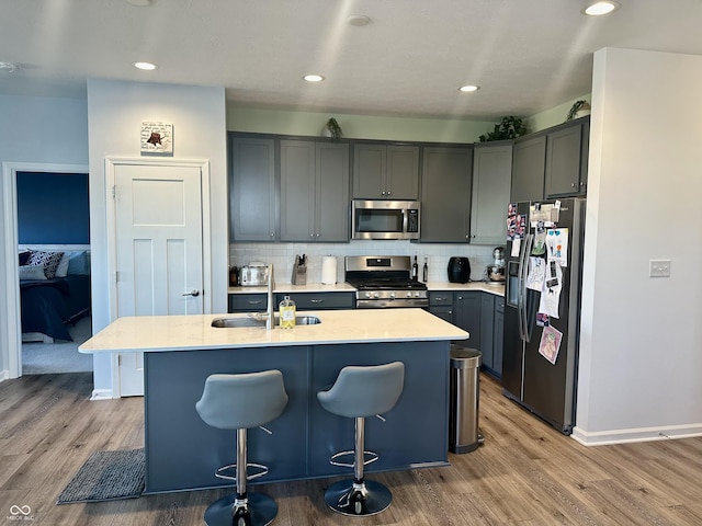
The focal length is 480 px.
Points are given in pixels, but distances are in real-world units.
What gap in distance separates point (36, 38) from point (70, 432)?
8.75ft

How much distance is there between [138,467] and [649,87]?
4101 mm

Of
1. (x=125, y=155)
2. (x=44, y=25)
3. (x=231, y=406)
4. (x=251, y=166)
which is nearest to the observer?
(x=231, y=406)

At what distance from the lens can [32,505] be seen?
8.25 feet

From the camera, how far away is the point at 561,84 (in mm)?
3928

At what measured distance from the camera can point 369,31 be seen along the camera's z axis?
2.88 metres

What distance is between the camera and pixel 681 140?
327 centimetres

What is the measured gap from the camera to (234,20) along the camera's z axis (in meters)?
2.74

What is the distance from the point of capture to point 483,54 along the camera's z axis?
3250 millimetres

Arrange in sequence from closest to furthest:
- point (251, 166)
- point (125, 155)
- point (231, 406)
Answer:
1. point (231, 406)
2. point (125, 155)
3. point (251, 166)

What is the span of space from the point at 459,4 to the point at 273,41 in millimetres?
1192

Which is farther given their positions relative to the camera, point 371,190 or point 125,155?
point 371,190

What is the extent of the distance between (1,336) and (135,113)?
2486 millimetres

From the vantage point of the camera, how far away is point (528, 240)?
373 centimetres

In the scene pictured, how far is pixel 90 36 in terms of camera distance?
2.99m

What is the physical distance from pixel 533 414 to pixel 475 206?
7.42 ft

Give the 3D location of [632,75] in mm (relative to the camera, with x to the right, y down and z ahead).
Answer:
(1867, -1249, 3172)

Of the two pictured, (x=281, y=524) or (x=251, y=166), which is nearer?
(x=281, y=524)

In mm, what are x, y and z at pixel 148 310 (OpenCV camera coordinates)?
(-1747, 412, 4125)

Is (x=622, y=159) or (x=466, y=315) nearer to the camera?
(x=622, y=159)

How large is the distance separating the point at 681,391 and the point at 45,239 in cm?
913

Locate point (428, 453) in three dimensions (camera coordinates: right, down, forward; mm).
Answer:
(478, 1175, 2951)

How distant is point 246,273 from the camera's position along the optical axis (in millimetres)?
4754
